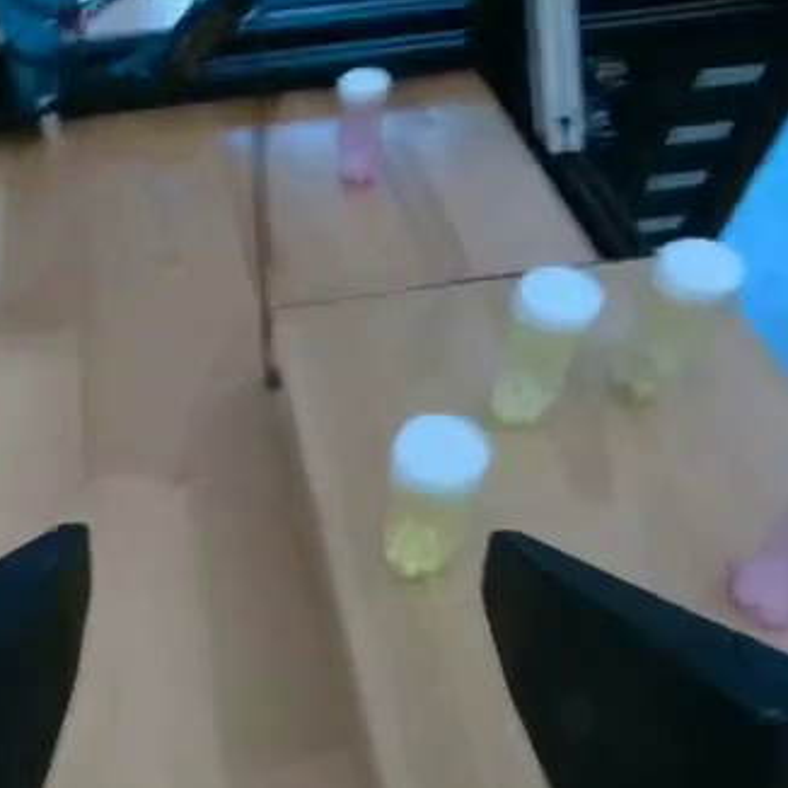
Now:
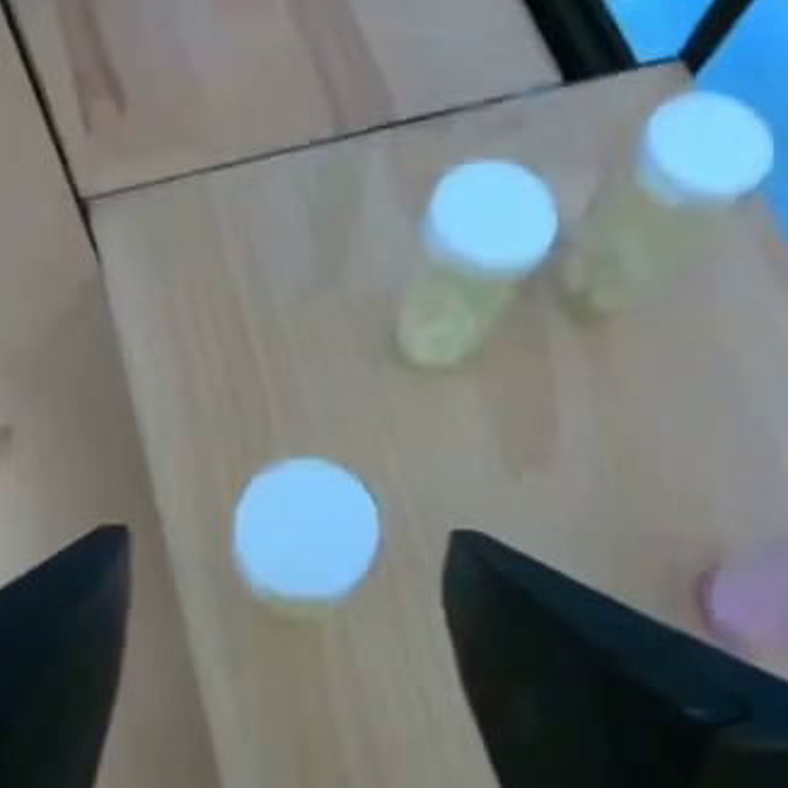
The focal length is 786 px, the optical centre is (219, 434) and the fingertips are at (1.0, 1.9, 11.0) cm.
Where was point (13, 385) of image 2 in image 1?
[190, 443]
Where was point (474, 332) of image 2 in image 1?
[547, 398]
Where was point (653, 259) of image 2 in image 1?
[676, 351]
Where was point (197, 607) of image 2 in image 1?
[345, 573]
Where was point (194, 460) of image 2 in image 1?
[341, 472]
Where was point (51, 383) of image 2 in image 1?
[220, 444]
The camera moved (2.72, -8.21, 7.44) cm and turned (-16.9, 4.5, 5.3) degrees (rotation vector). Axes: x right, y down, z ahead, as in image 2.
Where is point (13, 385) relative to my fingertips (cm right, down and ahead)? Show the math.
Same point in image 1: (190, 443)
Lens distortion: small
With the camera's turn undone = (190, 443) rotated by (16.9, -4.5, -5.3) degrees = (115, 210)
Disparity in y = 210 - 385 = -175 px
Pixels from centre = 210 - 434 = -224 px
Depth = (focal length * move down - pixels from centre * move ahead) / disparity = (786 * (-8.21) - (-224) * 7.44) / (-175) = (-6453.06 - (-1666.56)) / (-175) = -4786.5 / (-175) = 27.4 cm
Right of the camera = (x - centre x) * depth / focal length = (13 - 219) * 27.4 / 786 = -7.2 cm
Down from the camera = (y - centre y) * depth / focal length = (385 - 434) * 27.4 / 786 = -1.7 cm
Offset = (right, down, depth) - fingertips = (-7.2, -1.7, 27.4) - (1.0, 1.9, 11.0) = (-8.2, -3.6, 16.4) cm
Is that point where the fingertips would close? no
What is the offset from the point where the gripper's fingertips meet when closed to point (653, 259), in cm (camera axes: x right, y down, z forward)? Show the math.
Same point in image 1: (676, 351)
Lens distortion: small
With the camera's turn undone = (676, 351) rotated by (16.9, -4.5, -5.3) degrees = (610, 68)
Disparity in y = 68 - 259 = -191 px
Pixels from centre = 68 - 434 = -366 px
Depth = (focal length * move down - pixels from centre * move ahead) / disparity = (786 * (-8.21) - (-366) * 7.44) / (-191) = (-6453.06 - (-2723.04)) / (-191) = -3730.02 / (-191) = 19.5 cm
Right of the camera = (x - centre x) * depth / focal length = (653 - 219) * 19.5 / 786 = 10.8 cm
Down from the camera = (y - centre y) * depth / focal length = (259 - 434) * 19.5 / 786 = -4.3 cm
Offset = (right, down, depth) - fingertips = (10.8, -4.3, 19.5) - (1.0, 1.9, 11.0) = (9.8, -6.2, 8.5) cm
Is that point where the fingertips would close? no
